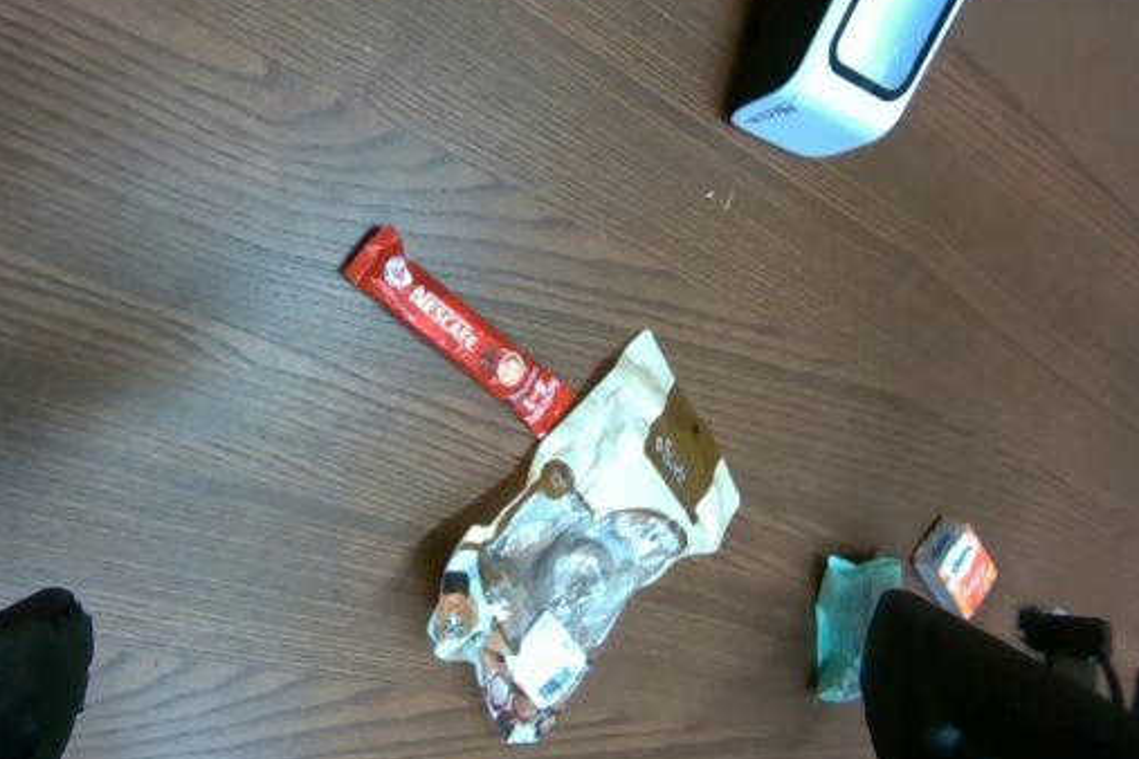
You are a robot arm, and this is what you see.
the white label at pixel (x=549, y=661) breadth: 39 millimeters.
